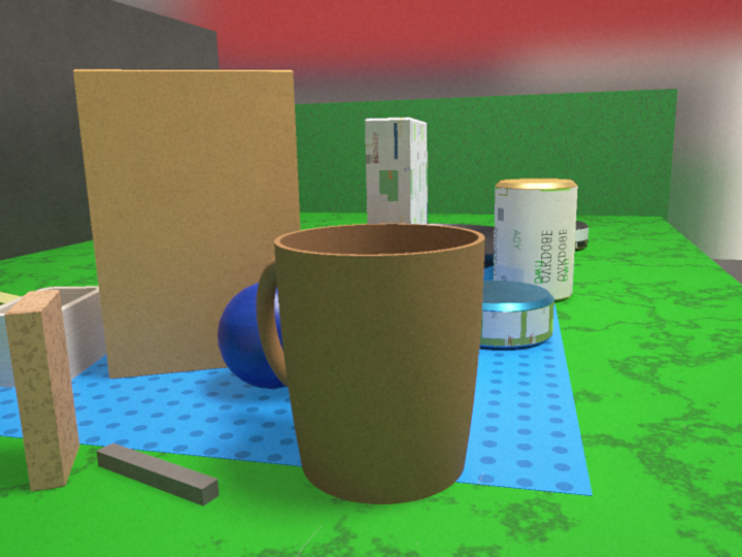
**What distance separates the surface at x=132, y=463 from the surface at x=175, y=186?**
18.2cm.

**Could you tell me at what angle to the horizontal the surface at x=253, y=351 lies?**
90°.

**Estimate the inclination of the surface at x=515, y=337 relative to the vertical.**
0°.

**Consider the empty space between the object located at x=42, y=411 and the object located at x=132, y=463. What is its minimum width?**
1.2cm.

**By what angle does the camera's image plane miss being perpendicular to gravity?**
78°.

